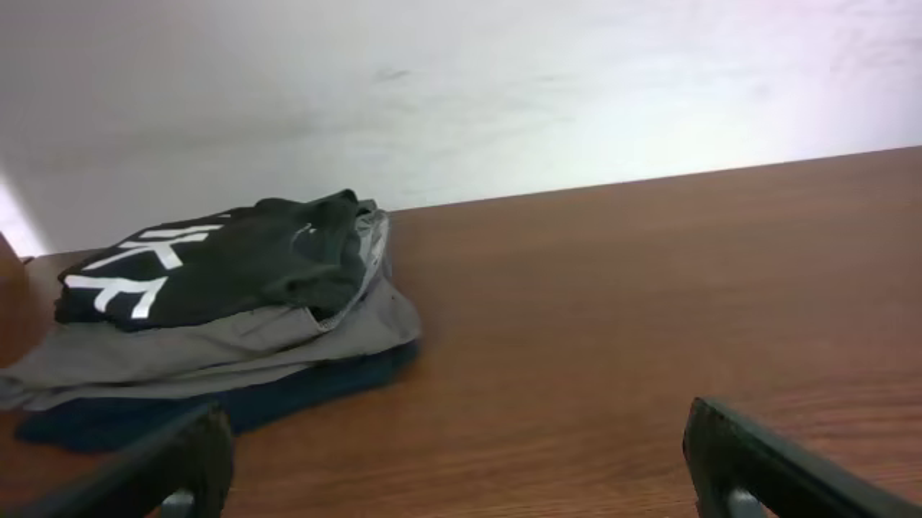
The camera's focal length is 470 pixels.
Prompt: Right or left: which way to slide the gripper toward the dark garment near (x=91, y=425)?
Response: left

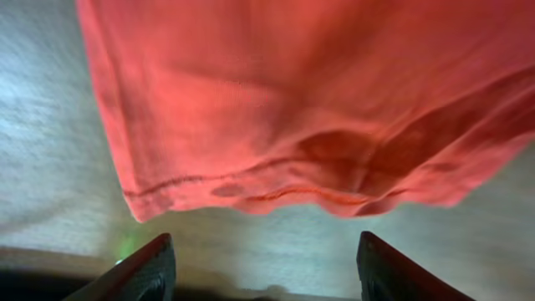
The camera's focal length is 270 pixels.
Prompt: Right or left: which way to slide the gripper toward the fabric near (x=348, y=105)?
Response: right

